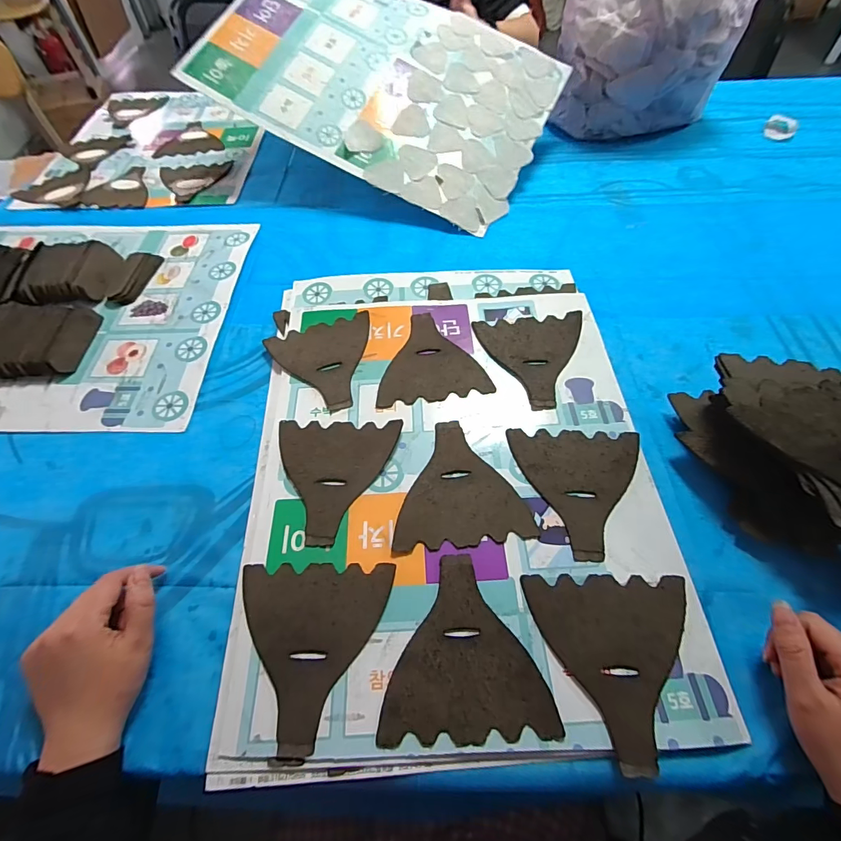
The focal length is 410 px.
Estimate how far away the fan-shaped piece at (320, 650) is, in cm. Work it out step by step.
Edges: (310, 564), (310, 755)
Actual size ≈ 15.3 cm
Size in the image = 755 − 564 = 191 px
Depth = focal length × actual size / size in the image = 410 × 15.3 / 191 = 32.8 cm
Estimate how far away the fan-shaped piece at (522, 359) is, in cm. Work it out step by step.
Edges: (472, 327), (582, 327)
Actual size ≈ 12.9 cm
Size in the image = 582 − 472 = 110 px
Depth = focal length × actual size / size in the image = 410 × 12.9 / 110 = 48.1 cm
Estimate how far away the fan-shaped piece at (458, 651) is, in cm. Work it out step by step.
Edges: (467, 554), (467, 746)
Actual size ≈ 15.5 cm
Size in the image = 746 − 554 = 192 px
Depth = focal length × actual size / size in the image = 410 × 15.5 / 192 = 33.1 cm
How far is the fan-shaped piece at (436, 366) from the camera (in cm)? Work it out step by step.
Edges: (377, 390), (496, 390)
Actual size ≈ 14.2 cm
Size in the image = 496 − 377 = 119 px
Depth = focal length × actual size / size in the image = 410 × 14.2 / 119 = 48.9 cm
